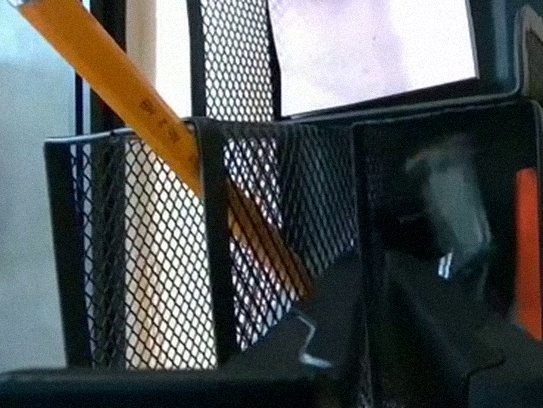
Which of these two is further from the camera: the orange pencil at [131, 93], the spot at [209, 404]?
The orange pencil at [131, 93] is more distant.
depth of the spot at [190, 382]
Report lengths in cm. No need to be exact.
It's 4 cm away.
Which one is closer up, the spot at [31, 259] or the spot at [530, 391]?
The spot at [530, 391] is nearer the lens.
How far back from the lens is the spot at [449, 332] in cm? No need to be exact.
Roughly 6 cm from the viewpoint.
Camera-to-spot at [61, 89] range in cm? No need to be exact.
190 cm from the camera.
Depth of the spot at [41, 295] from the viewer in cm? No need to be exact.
210 cm.
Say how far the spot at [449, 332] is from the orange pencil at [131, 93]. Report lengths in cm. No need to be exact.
I'd say 6 cm.
